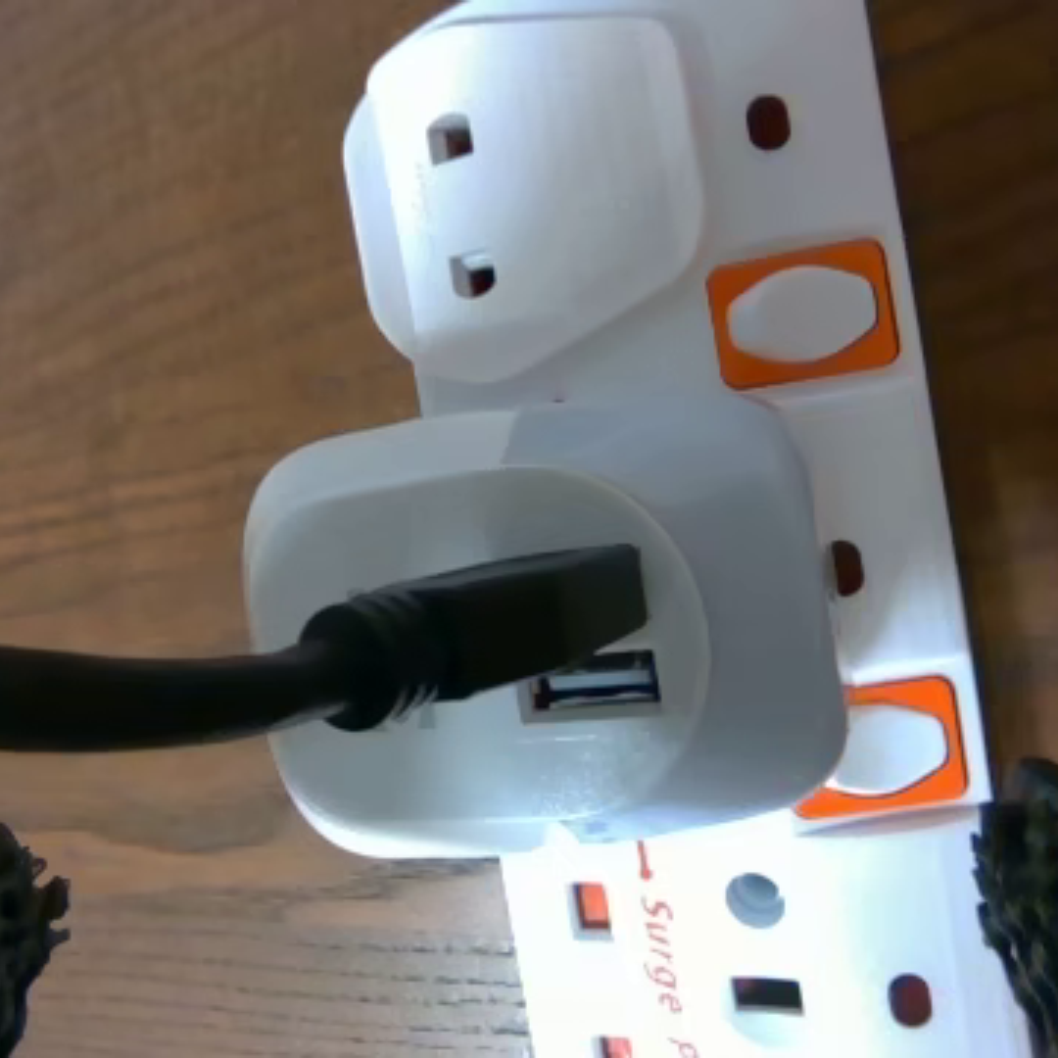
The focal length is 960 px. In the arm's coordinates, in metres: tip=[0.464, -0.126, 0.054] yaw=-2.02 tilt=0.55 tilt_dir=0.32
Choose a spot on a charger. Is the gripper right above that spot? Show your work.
Charger: at (677, 736)
Where the gripper would land: (503, 845)
Error right in the picture ~ 0.019 m
Error up in the picture ~ 0.015 m
Picture right, in the arm's axes = (cos(yaw), sin(yaw)) = (cos(-2.02), sin(-2.02)) = (-0.434, -0.901)
Picture up, in the arm's axes = (-sin(yaw), cos(yaw)) = (0.901, -0.434)
Move = error right * picture right + error up * picture up = 0.019 * (-0.434, -0.901) + 0.015 * (0.901, -0.434) = (0.005, -0.024) m
New position = tip + move = (0.464, -0.126) + (0.005, -0.024) = (0.469, -0.150) m
Length of the move = sqrt(0.005**2 + (-0.024)**2) = 0.025 m
Lined up (within 0.02 m)? 0.025 >= 0.02, so no
